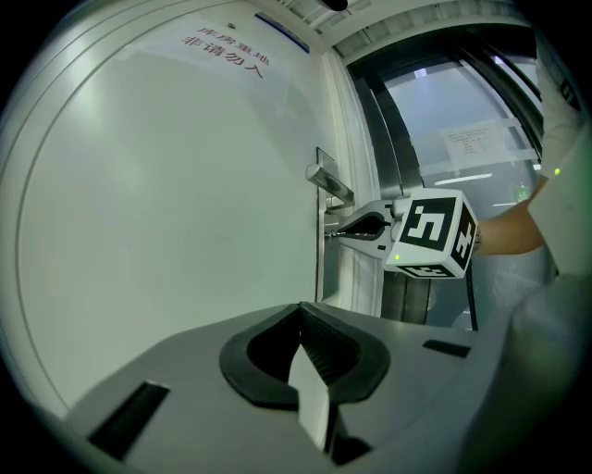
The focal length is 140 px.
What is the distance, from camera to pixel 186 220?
12.2 cm

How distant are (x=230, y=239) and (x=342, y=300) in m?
0.271

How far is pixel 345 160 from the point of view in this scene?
1.062ft

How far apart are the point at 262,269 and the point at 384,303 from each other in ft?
1.740

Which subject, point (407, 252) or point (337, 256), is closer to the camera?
point (407, 252)

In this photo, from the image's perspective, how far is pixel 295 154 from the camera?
0.769 feet

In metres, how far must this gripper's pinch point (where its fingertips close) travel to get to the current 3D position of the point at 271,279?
0.091

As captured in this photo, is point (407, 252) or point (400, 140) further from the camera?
point (400, 140)

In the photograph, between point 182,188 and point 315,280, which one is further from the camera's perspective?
point 315,280

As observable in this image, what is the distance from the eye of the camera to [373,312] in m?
0.326

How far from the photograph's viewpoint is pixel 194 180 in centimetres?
12.7

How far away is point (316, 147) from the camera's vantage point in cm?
27.8

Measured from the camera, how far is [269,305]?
0.184m

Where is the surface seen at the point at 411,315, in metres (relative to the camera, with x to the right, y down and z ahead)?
(0.503, 0.345, 0.463)

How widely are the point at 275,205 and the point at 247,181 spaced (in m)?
0.051

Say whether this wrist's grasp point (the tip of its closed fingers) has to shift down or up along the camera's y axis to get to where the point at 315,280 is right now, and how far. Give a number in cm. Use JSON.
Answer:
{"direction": "down", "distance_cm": 2.9}

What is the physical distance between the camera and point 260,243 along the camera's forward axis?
0.596ft

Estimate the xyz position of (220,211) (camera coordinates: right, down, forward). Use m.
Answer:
(-0.087, -0.029, 0.148)

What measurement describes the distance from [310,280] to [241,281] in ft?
0.411

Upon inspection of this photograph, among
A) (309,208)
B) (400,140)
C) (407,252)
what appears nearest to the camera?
(407,252)

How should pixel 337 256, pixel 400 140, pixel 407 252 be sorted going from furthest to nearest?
pixel 400 140
pixel 337 256
pixel 407 252

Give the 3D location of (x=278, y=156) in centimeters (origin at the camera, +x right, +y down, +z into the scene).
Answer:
(-2.8, -13.0, 20.8)

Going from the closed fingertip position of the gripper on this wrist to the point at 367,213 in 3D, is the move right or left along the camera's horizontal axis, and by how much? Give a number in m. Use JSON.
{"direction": "right", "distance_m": 0.108}

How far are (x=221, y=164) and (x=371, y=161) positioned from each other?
0.432 m

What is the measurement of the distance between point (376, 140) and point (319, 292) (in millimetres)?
721

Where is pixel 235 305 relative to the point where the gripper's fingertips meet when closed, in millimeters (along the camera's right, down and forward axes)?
(-82, 29, 42)

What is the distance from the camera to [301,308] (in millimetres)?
99
